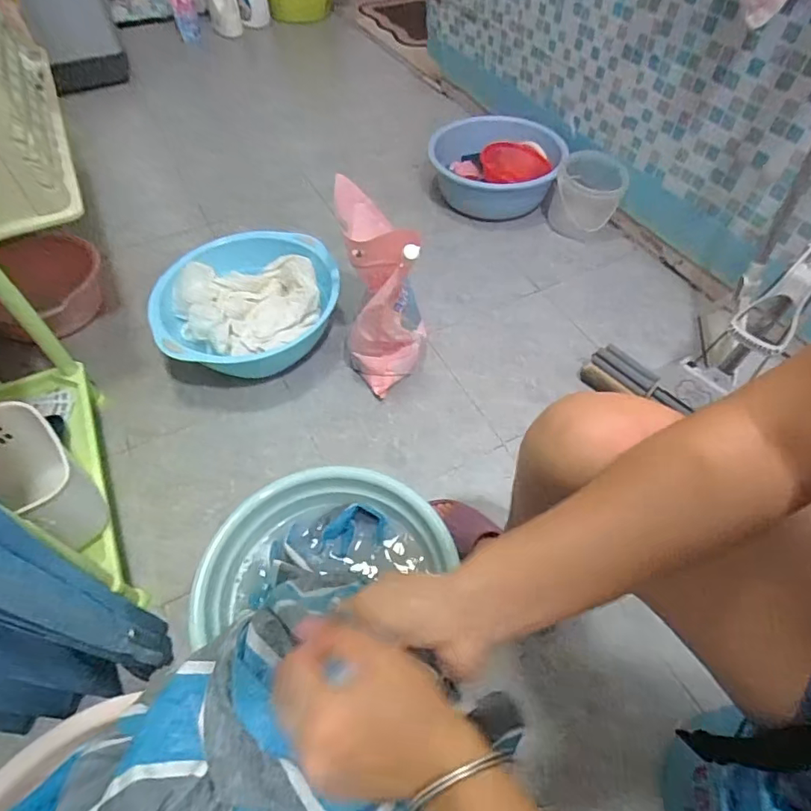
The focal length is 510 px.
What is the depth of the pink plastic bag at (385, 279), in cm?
91.6
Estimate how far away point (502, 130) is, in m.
1.26
